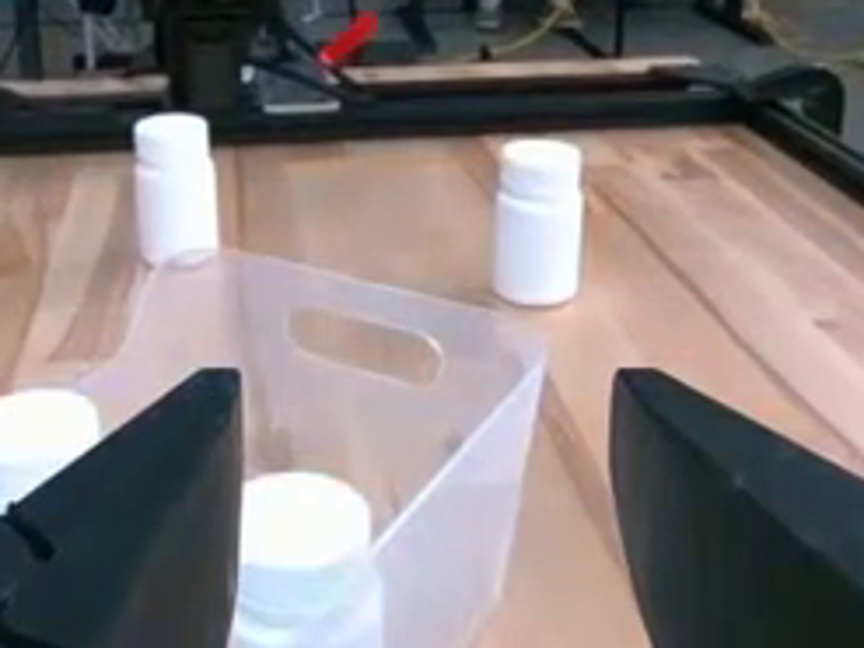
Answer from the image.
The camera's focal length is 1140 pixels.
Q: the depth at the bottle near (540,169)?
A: about 50.8 centimeters
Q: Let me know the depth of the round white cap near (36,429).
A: about 29.7 centimeters
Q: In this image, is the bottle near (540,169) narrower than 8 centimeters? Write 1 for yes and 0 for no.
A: 1
